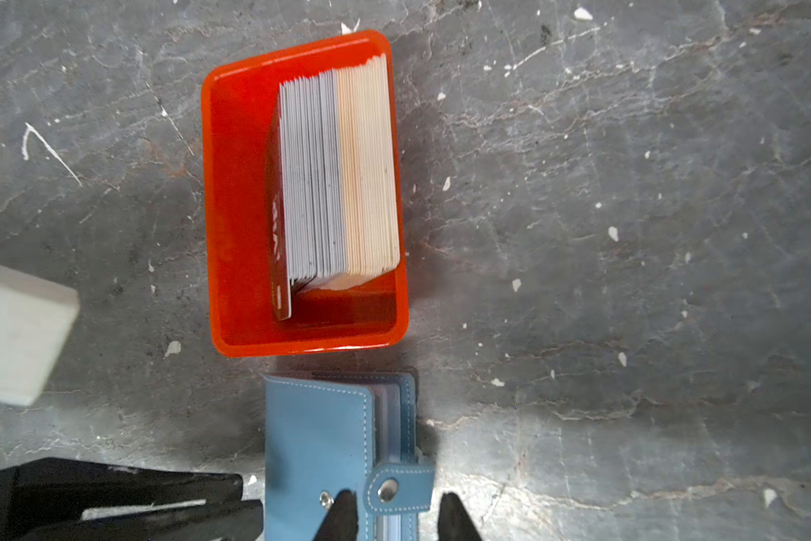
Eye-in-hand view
<question>Need to know: does aligning with the tray located at (235, 214) require a leftward move of the jaws?
a. Yes
b. No</question>
<answer>a. Yes</answer>
<question>Determine the axial distance between the fingertips and the card holder located at (317, 439).
a. 30 millimeters
b. 63 millimeters
c. 284 millimeters
d. 134 millimeters</question>
<answer>b. 63 millimeters</answer>
<question>Should you shift left or right to be lined up with the card holder located at (317, 439)?
a. left
b. right</question>
<answer>a. left</answer>
<question>What is the projected distance from the fingertips to the tray located at (235, 214) along the approach direction?
a. 183 millimeters
b. 121 millimeters
c. 277 millimeters</question>
<answer>b. 121 millimeters</answer>
